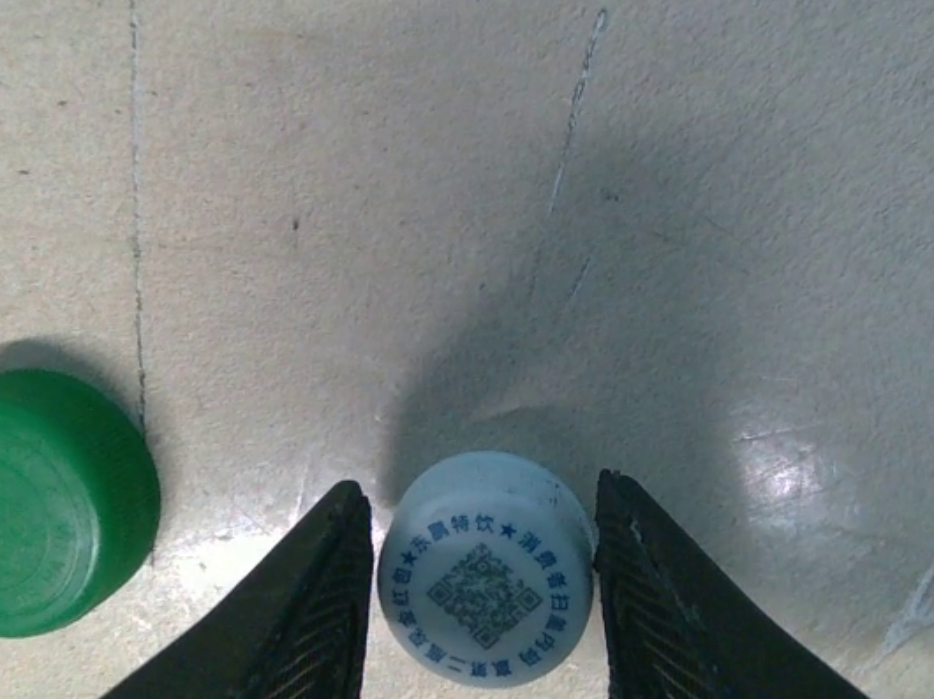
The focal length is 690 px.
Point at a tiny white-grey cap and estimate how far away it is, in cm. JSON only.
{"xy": [483, 583], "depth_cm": 8.6}
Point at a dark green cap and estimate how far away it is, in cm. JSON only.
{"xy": [25, 500], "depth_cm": 9.9}
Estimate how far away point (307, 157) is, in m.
0.10
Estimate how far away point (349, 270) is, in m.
0.10
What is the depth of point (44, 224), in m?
0.10
